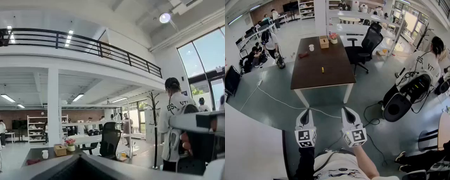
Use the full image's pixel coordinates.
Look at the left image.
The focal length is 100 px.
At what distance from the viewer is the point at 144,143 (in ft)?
14.054

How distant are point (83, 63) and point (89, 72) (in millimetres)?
243

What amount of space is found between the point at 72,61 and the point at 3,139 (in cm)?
559.0

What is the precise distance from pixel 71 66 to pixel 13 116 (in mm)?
5333

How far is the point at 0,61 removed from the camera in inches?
40.27

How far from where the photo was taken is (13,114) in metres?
3.409

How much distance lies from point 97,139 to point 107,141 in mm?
468

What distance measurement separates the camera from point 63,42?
86.50 inches

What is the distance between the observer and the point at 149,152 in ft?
9.558

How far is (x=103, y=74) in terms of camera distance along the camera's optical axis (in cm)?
240.3

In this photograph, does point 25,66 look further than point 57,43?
No

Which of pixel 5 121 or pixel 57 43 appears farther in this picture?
pixel 5 121

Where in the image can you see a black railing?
(69, 42)

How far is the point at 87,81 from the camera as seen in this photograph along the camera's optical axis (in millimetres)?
3190

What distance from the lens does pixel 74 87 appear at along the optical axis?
11.565ft

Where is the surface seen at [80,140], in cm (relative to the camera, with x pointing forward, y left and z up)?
(189.0, 67.6, -115.0)

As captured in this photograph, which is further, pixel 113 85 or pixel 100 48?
pixel 113 85

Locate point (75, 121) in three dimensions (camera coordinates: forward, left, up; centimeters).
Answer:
(488.1, 201.6, -175.5)
